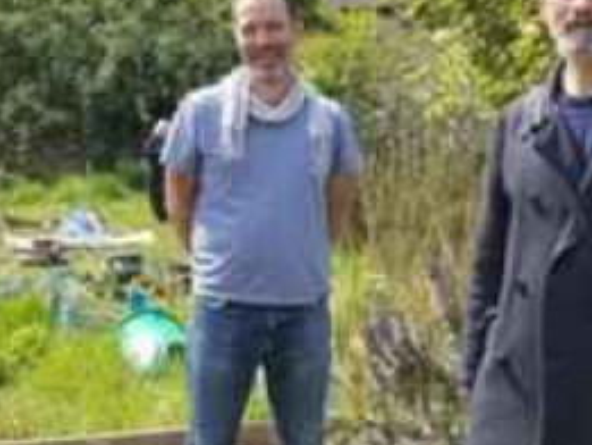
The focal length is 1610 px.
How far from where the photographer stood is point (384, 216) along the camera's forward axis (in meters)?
6.63

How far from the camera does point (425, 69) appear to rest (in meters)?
14.4

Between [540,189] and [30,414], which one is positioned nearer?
[540,189]

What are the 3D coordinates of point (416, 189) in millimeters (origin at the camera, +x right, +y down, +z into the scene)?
(489, -133, 6509)

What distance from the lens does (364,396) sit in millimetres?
6392

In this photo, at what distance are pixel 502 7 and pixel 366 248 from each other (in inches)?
125

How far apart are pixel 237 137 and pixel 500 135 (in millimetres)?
1489

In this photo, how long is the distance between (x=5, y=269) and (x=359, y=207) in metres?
7.27

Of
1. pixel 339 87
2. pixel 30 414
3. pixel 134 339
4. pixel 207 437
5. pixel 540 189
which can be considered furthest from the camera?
pixel 339 87

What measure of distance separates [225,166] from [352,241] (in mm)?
3033

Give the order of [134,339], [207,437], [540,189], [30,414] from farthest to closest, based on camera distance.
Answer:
[134,339] → [30,414] → [207,437] → [540,189]

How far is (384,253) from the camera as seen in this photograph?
6.57 meters

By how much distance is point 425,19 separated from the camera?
32.6ft

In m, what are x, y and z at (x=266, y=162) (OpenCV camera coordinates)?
(-0.08, -0.17, 4.55)

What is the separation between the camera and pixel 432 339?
6.08m

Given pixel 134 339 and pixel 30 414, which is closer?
pixel 30 414

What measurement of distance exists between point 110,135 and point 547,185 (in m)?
23.5

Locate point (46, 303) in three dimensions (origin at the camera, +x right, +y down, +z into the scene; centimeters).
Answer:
(-170, 55, 1101)

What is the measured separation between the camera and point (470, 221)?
20.5 ft

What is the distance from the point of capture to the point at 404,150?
6.84m

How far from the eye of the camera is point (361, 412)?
6.40 m

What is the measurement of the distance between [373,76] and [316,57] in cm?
257
